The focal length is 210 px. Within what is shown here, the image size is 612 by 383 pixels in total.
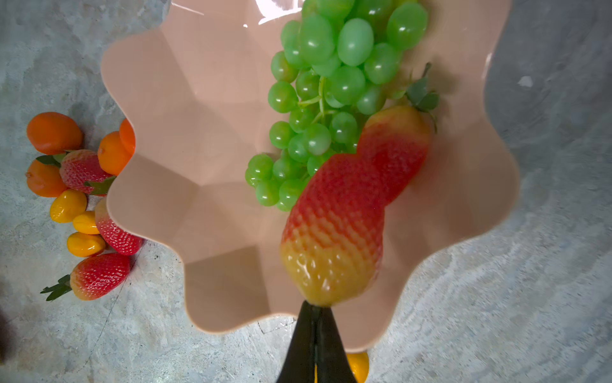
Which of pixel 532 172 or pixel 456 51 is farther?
pixel 532 172

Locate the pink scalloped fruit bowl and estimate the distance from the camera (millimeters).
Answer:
[198, 132], 179 millimeters

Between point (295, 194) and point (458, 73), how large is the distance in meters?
0.111

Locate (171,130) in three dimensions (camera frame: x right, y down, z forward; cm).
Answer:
(-11.4, -4.4, 17.1)

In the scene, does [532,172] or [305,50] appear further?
[532,172]

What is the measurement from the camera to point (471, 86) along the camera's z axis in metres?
0.112

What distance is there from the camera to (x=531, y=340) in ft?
0.499

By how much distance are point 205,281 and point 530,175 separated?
23.6cm

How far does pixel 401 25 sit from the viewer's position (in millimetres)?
103

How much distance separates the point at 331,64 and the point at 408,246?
0.104m

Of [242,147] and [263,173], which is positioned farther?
[242,147]

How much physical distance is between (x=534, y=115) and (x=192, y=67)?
25.2 centimetres

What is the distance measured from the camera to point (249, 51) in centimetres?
17.4

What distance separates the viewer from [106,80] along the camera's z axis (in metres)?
0.148

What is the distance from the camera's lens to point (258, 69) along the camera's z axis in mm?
179

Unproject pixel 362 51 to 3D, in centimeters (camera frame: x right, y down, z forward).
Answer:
(2.2, -6.0, 10.1)

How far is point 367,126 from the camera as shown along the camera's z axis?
124mm

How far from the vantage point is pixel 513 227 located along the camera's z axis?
0.153m
